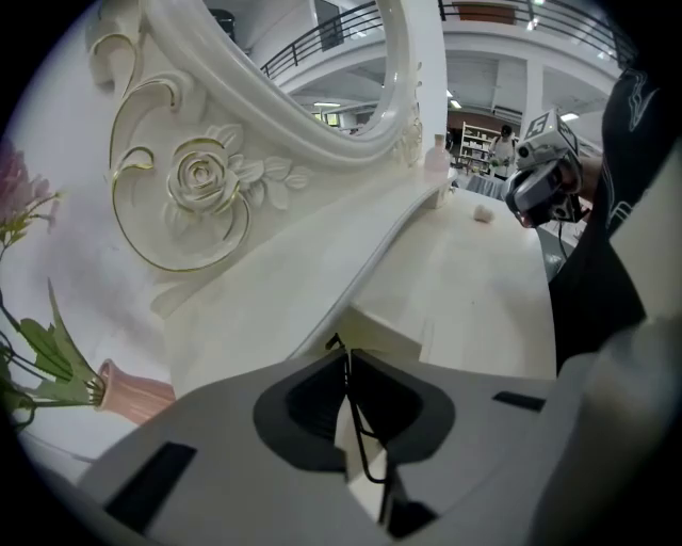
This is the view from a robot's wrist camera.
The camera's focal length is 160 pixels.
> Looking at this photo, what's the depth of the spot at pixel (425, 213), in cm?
approx. 38.8 centimeters
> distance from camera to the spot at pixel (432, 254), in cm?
approx. 27.7 centimeters
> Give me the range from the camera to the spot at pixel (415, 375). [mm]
approx. 66 millimeters
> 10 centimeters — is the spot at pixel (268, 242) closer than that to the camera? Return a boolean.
false
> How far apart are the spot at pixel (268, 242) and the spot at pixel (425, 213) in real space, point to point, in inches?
approx. 15.3 inches
